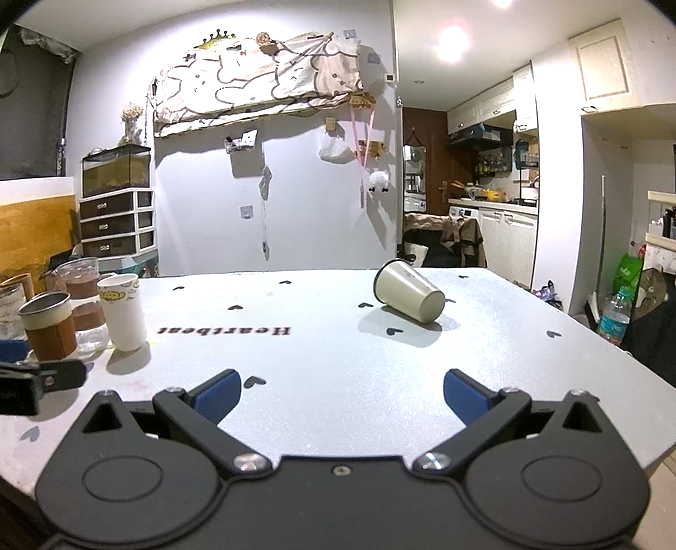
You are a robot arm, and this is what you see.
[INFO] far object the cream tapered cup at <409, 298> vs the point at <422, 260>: point at <422, 260>
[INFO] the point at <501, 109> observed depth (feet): 7
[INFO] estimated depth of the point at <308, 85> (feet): 4
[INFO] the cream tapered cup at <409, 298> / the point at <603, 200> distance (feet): 5
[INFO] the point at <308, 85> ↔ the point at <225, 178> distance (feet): 2
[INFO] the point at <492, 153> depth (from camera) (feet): 10
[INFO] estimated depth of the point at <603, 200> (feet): 4
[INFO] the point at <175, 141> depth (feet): 4
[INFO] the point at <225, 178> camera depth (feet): 4
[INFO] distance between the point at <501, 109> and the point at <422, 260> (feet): 6
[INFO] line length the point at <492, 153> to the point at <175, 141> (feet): 10
